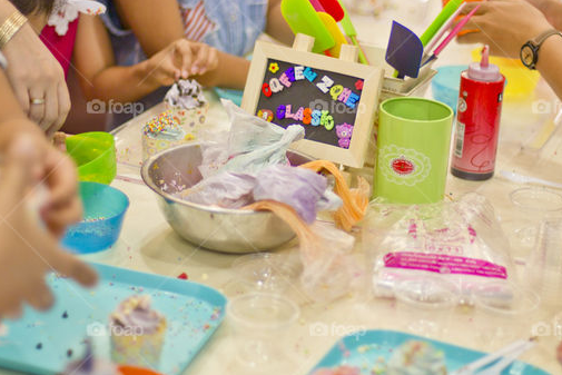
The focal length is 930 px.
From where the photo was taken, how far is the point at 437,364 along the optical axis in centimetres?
108

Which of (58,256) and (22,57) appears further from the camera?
(22,57)

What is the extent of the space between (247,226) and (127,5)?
3.53ft

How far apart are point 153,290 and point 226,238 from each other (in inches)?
5.5

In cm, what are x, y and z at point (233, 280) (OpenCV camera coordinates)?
(-7, 13, 136)

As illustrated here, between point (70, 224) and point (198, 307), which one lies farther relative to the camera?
point (198, 307)

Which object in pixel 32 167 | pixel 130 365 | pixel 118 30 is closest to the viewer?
pixel 32 167

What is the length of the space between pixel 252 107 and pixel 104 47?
2.58 feet

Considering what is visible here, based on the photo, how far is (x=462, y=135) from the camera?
169 cm

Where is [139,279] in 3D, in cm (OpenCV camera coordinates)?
(-20, 13, 134)

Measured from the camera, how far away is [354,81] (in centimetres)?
160

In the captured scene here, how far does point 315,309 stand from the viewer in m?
1.30

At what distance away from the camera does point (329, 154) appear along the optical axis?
5.19 ft

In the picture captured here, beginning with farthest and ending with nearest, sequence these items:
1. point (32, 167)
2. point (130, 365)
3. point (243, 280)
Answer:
point (243, 280), point (130, 365), point (32, 167)

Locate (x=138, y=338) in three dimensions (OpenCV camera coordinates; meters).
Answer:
(-0.17, 0.18, 1.15)

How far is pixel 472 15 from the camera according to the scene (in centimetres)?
188

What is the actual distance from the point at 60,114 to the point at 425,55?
26.8 inches

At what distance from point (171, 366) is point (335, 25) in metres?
0.76

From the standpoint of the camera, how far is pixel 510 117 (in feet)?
6.61

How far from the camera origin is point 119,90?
7.13 ft

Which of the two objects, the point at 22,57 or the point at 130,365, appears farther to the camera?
the point at 22,57

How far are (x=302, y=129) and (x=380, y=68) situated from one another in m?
0.17

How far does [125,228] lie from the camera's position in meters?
1.50
